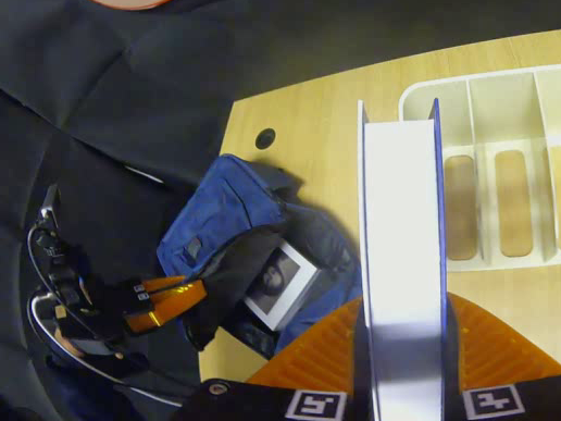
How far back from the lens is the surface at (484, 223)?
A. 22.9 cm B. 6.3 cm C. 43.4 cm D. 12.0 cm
C
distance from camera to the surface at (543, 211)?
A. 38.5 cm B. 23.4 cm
A
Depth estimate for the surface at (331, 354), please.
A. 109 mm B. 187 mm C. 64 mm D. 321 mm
A
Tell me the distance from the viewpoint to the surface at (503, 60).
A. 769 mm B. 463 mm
B
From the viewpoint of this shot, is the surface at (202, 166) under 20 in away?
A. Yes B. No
B
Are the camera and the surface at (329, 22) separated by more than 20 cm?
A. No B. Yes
B
